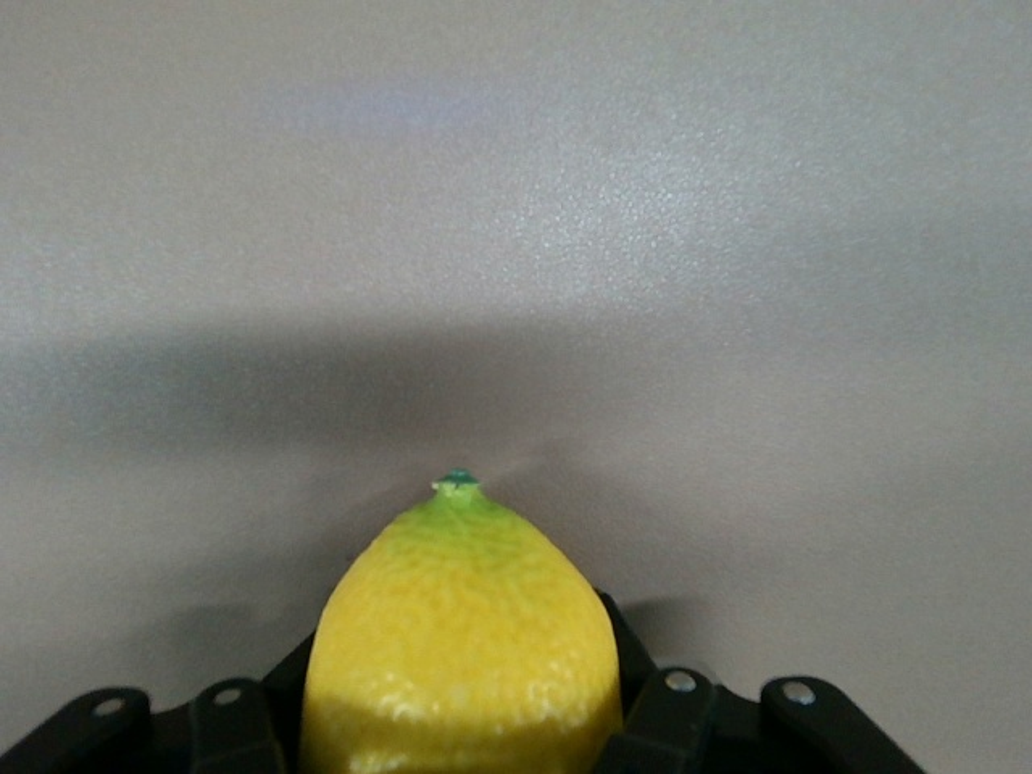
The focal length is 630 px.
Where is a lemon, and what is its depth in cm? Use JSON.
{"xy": [463, 649], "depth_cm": 10.0}
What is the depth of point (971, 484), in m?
0.151
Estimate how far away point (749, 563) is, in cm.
15.2
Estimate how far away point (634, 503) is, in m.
0.148
